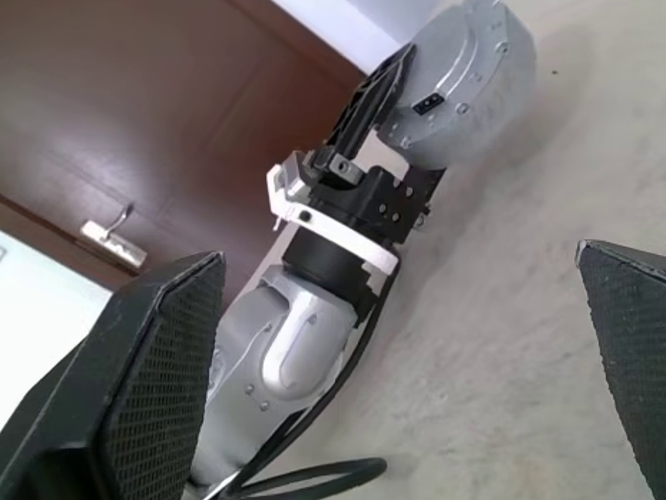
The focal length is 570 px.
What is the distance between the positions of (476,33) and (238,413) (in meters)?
0.225

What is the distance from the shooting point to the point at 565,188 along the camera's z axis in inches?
10.66

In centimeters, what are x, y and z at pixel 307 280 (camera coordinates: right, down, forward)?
(-1.4, 1.6, 31.7)

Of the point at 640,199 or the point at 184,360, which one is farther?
the point at 640,199

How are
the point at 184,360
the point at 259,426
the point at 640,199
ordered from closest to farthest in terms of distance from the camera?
the point at 184,360 < the point at 640,199 < the point at 259,426

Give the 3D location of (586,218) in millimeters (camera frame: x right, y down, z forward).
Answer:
(114, -14, 249)

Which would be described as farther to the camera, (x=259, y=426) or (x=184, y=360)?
(x=259, y=426)

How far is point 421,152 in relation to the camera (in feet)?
0.957

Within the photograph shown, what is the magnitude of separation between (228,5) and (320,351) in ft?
3.535

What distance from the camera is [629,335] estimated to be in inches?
3.33

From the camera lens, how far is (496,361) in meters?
0.255

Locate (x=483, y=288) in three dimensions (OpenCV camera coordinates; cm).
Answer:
(7.8, 2.0, 29.0)

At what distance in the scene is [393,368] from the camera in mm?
328

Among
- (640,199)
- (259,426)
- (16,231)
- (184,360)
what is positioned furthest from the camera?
(16,231)

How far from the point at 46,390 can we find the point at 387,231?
10.20 inches

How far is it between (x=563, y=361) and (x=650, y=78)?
14.4 centimetres

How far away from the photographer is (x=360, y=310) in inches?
12.99

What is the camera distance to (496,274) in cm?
28.7

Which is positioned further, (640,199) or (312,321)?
(312,321)

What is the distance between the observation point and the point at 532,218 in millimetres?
283

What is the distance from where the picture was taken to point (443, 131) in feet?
0.903

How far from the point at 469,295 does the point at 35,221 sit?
1202mm

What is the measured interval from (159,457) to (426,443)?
0.216m
